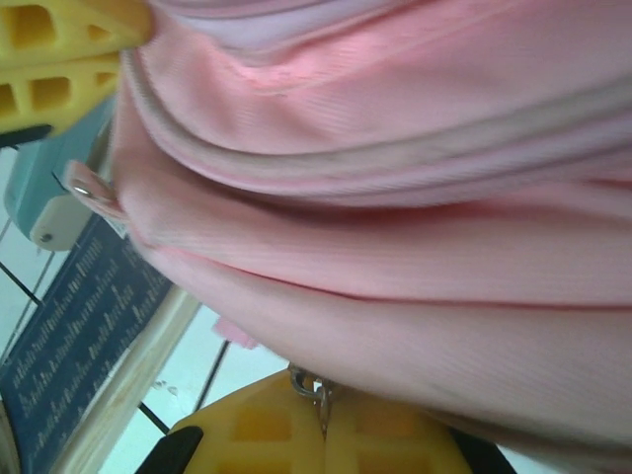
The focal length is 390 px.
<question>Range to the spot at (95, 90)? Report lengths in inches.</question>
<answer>4.2</answer>
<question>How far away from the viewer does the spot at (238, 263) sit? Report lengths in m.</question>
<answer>0.069</answer>
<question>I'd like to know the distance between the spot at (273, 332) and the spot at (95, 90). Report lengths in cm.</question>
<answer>8.9</answer>
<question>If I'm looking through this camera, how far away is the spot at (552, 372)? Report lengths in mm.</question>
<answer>52</answer>
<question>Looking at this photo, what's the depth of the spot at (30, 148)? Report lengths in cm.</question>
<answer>25.0</answer>
